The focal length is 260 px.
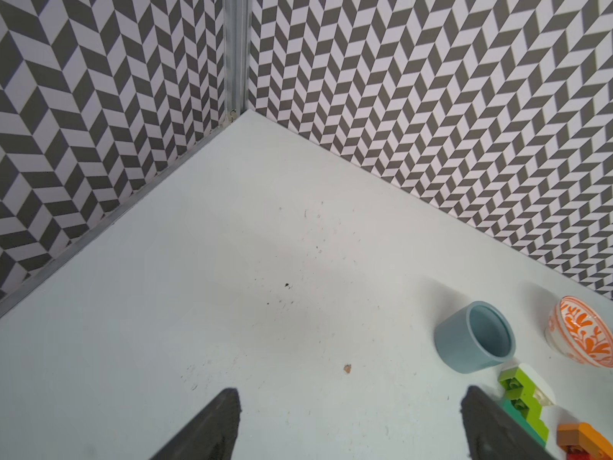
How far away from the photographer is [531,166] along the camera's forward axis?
44.7cm

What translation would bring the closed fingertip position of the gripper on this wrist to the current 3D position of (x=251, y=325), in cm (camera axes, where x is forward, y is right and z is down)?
(22.4, -7.7, 5.4)

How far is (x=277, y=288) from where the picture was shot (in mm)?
351

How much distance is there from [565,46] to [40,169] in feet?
2.171

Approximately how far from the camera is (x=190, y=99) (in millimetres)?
463

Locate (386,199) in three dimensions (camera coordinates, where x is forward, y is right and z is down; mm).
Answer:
(531, 173, -59)

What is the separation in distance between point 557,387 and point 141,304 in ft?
1.992

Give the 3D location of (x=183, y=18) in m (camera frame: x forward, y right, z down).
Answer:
(0.387, -0.160, -0.263)

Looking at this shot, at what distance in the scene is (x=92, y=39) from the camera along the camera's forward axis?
0.970 feet

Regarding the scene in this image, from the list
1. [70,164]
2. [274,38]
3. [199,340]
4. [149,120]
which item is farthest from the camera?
[274,38]

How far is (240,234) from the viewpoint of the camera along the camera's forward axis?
15.35 inches

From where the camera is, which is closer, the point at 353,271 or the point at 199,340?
the point at 199,340

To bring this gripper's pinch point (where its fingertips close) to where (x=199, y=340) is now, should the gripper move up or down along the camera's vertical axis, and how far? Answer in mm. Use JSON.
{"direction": "down", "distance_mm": 60}

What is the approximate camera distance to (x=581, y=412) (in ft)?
1.096

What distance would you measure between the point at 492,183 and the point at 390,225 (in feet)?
0.759

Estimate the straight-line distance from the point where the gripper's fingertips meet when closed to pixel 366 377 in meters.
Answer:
0.251

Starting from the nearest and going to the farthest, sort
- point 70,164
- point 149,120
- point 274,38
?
point 70,164
point 149,120
point 274,38

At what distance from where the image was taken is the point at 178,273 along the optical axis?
0.336m

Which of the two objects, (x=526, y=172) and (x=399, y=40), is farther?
(x=526, y=172)

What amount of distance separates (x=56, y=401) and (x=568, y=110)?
2.395 ft

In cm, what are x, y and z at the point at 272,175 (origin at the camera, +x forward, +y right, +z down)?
(48.4, -5.7, -9.0)

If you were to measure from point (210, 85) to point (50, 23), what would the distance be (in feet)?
0.830

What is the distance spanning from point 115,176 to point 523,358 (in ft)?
2.180

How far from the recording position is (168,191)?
1.343 ft

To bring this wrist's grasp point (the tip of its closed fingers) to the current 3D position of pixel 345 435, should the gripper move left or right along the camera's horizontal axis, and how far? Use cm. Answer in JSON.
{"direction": "right", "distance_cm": 3.1}

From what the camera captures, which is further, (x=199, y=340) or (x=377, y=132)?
(x=377, y=132)

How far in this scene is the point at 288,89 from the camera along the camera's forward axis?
20.96 inches
